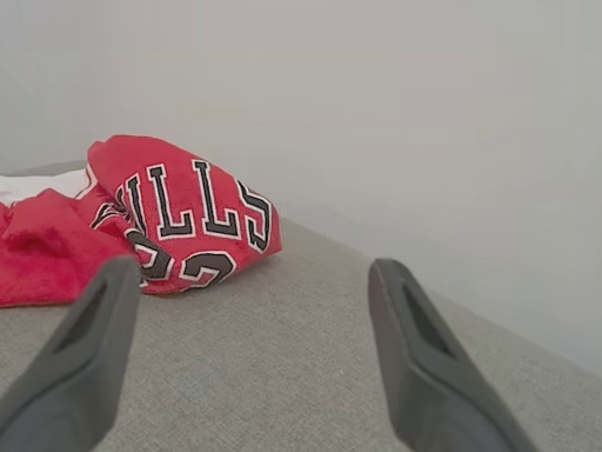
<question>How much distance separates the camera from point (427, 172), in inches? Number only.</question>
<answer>26.5</answer>
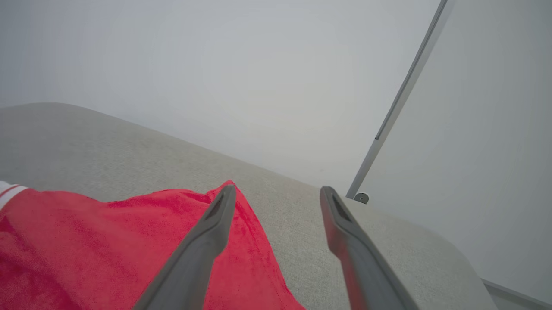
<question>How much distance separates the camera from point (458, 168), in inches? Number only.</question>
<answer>20.9</answer>
